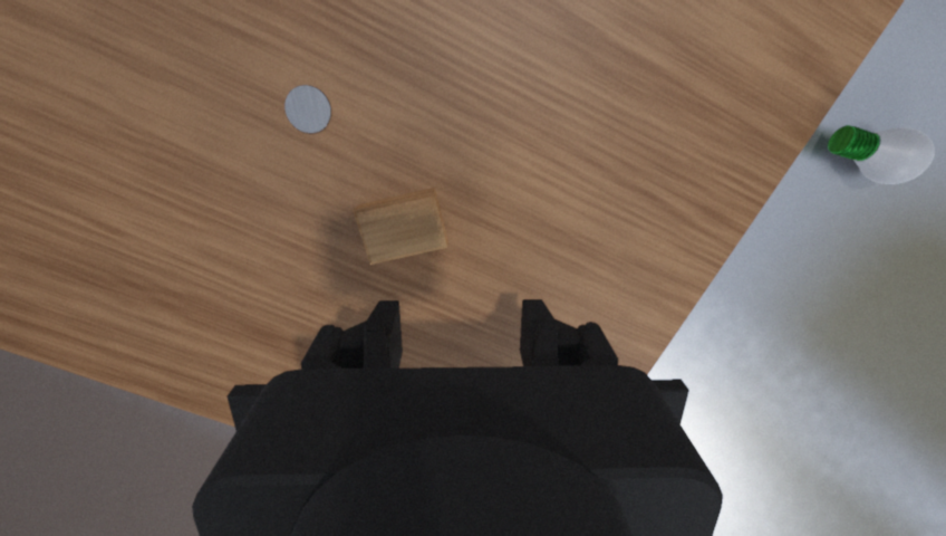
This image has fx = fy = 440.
how far should the hand go to the side and up or down to be in front of the bulb near column 885, row 152 Adjust 17.0 cm right and 6.4 cm up.
right shift needed to reach the surface at column 141, row 137? (Y/N) N
how far is the coin near column 308, row 108 away from the gripper tips 10.7 cm.
Determine the lateral and vertical displacement of the end effector required to align it with the block near column 402, row 226 in the tool frame. Translate 2.4 cm left and 3.5 cm up.
Looking at this frame, how far are the fingertips from the surface at column 778, row 457? Estimated at 21.0 cm.
Give me the side offset to the surface at column 129, row 384, measured from the fingertips. 16.6 cm left, more or less.
how far is the surface at column 141, row 137 in front of gripper along the direction its pointing Approximately 3.9 cm.
